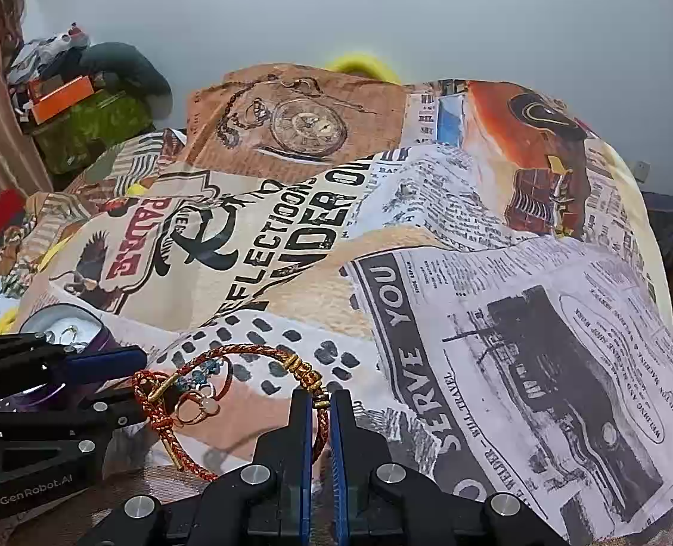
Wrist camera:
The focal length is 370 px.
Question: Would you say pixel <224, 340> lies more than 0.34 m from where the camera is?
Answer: nope

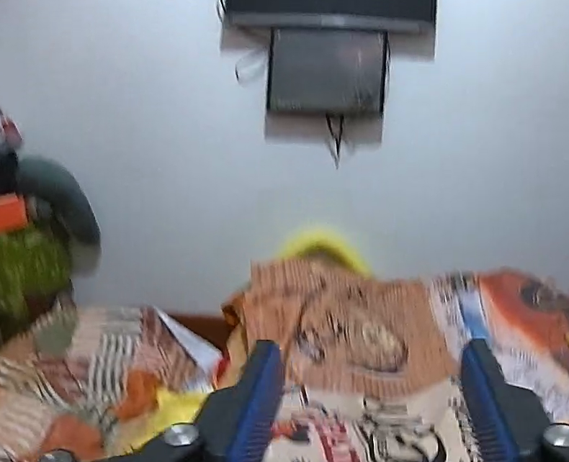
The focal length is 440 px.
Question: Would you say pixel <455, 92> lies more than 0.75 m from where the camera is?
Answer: yep

